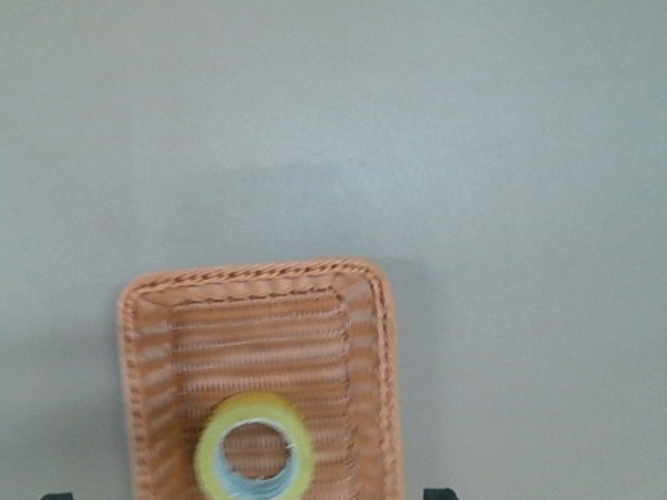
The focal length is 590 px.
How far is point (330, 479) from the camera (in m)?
0.60
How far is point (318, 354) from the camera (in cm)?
58.7
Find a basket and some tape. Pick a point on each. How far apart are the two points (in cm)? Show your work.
Basket: at (301, 330), depth: about 58.4 cm
Tape: at (240, 496), depth: about 57.1 cm
Difference across the image: about 17.1 cm
Depth difference = 58.4 - 57.1 = 1.3 cm
Straight-line distance = sqrt(difference across the image^2 + depth difference^2) = sqrt(17.1^2 + 1.3^2) = 17.1 cm
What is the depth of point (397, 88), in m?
0.56
